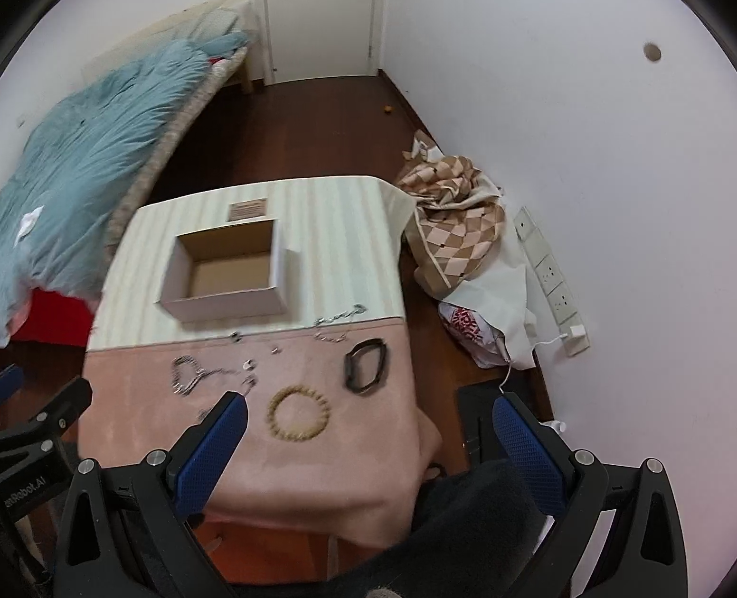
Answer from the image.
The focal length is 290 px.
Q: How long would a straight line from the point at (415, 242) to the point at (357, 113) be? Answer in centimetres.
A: 124.9cm
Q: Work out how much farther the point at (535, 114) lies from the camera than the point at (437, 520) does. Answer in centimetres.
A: 31.1cm
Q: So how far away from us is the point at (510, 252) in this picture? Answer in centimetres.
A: 78.9cm
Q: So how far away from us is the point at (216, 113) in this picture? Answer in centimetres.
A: 159.1cm
